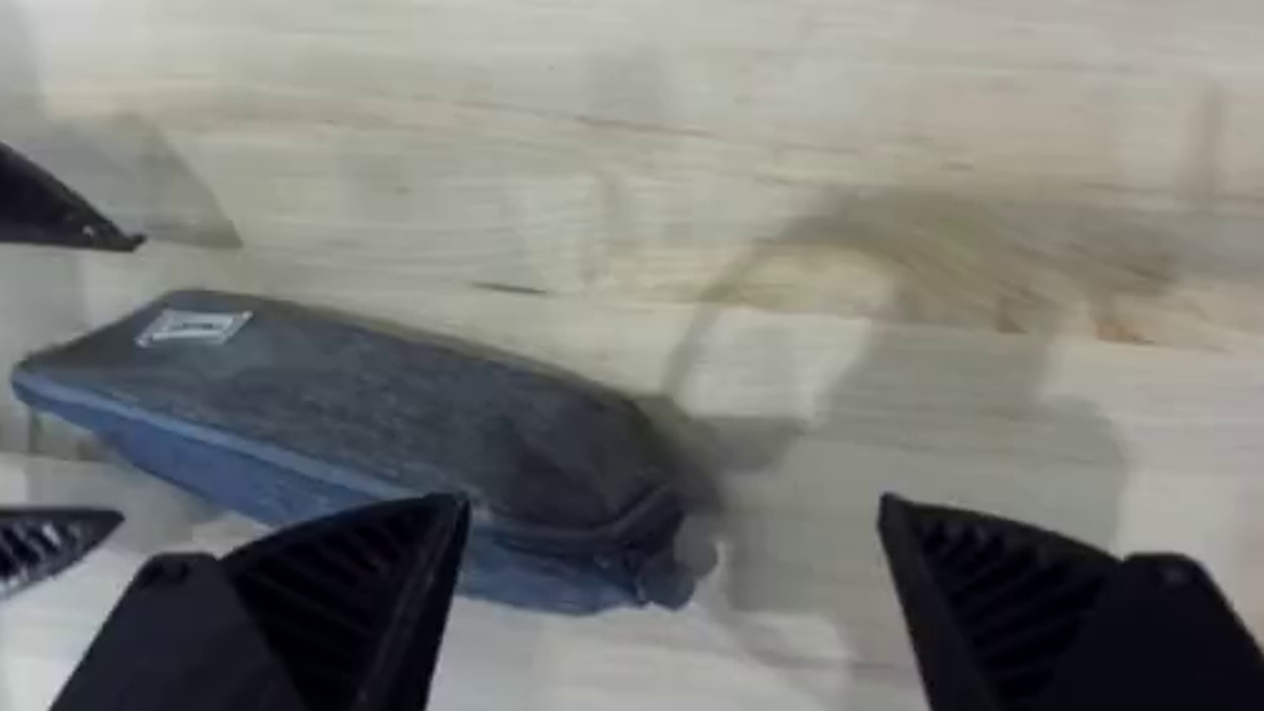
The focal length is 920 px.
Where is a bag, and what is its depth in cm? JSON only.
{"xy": [366, 451], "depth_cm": 29.4}
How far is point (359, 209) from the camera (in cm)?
36.4
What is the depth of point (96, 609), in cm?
40.7
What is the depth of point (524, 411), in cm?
32.1
